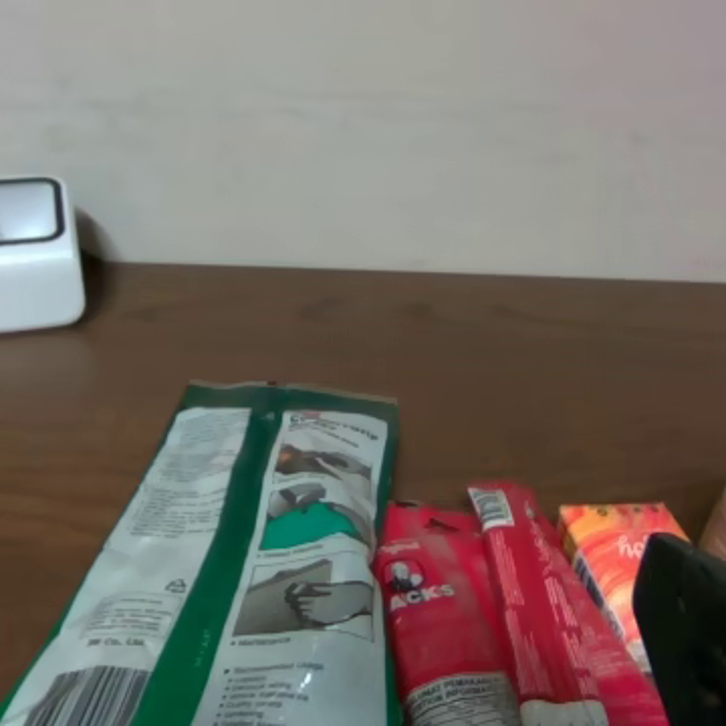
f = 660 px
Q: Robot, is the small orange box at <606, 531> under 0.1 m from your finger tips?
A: No.
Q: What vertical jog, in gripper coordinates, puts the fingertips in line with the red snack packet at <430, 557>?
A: It's 0.125 m down in the gripper's frame.
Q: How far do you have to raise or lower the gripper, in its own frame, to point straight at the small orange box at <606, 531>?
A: Move 0.125 m down.
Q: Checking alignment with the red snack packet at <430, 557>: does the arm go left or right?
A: Hmm, right.
